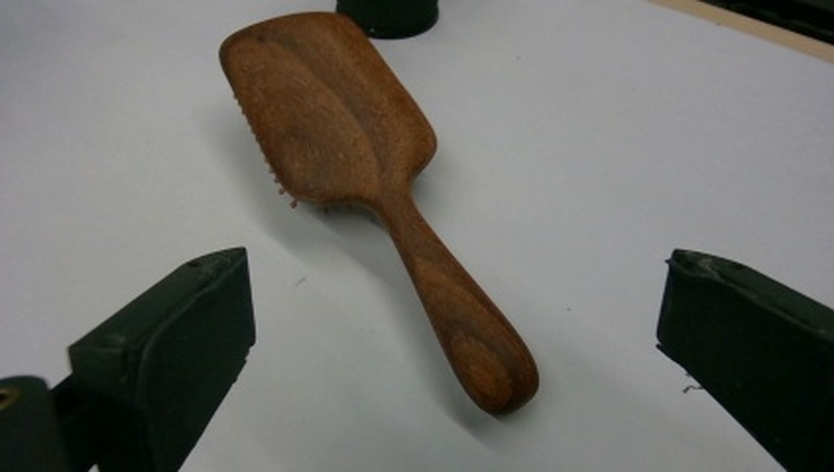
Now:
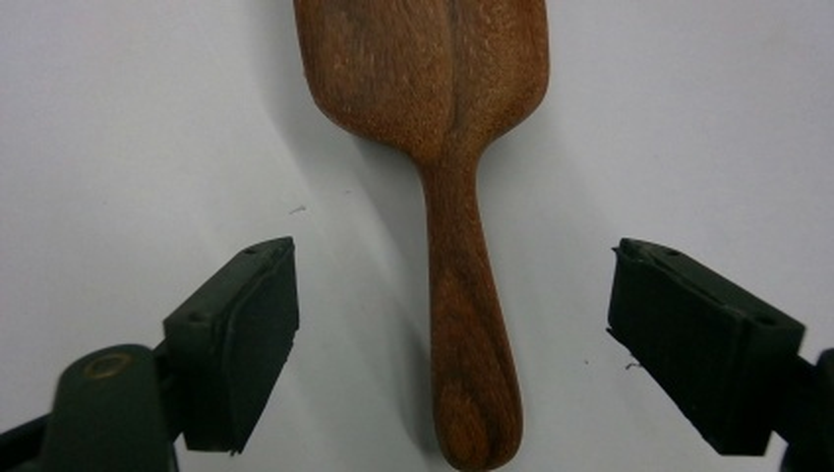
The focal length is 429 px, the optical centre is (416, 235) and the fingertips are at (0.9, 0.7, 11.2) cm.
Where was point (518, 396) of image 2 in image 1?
[513, 329]
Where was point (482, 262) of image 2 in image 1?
[440, 246]
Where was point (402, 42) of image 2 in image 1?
[332, 137]
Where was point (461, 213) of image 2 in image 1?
[410, 220]
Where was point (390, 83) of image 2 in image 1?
[332, 161]
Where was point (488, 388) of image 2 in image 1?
[484, 327]
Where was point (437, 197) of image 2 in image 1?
[390, 216]
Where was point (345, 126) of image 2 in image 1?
[313, 201]
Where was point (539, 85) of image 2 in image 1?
[429, 136]
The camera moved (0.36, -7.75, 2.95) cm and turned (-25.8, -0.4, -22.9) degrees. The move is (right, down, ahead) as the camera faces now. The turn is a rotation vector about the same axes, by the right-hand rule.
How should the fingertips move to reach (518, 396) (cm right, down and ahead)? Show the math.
Same point in image 1: (513, 329)
Lens distortion: small
Corrected for the turn = (513, 329) rotated by (25.8, 0.4, 22.9) degrees = (509, 169)
Disparity in y = 169 - 396 = -227 px
Pixels from centre = 169 - 235 = -66 px
Depth = (focal length · move down - pixels from centre · move ahead) / disparity = (429 · (-7.75) - (-66) · 2.95) / (-227) = (-3324.75 - (-194.7)) / (-227) = -3130.05 / (-227) = 13.8 cm
Right of the camera = (x - centre x) · depth / focal length = (518 - 416) · 13.8 / 429 = 3.3 cm
Down from the camera = (y - centre y) · depth / focal length = (396 - 235) · 13.8 / 429 = 5.2 cm
From the fingertips = (right, down, depth) - fingertips = (3.3, 5.2, 13.8) - (0.9, 0.7, 11.2) = (2.4, 4.5, 2.6) cm
If I closed now, would that point be between the fingertips? no
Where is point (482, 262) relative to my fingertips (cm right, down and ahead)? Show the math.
Same point in image 1: (440, 246)
Lens distortion: small
Corrected for the turn = (440, 246) rotated by (25.8, 0.4, 22.9) degrees = (480, 57)
Disparity in y = 57 - 262 = -205 px
Pixels from centre = 57 - 235 = -178 px
Depth = (focal length · move down - pixels from centre · move ahead) / disparity = (429 · (-7.75) - (-178) · 2.95) / (-205) = (-3324.75 - (-525.1)) / (-205) = -2799.65 / (-205) = 13.7 cm
Right of the camera = (x - centre x) · depth / focal length = (482 - 416) · 13.7 / 429 = 2.1 cm
Down from the camera = (y - centre y) · depth / focal length = (262 - 235) · 13.7 / 429 = 0.9 cm
From the fingertips = (right, down, depth) - fingertips = (2.1, 0.9, 13.7) - (0.9, 0.7, 11.2) = (1.2, 0.2, 2.5) cm
If I closed now, would that point be between the fingertips? no
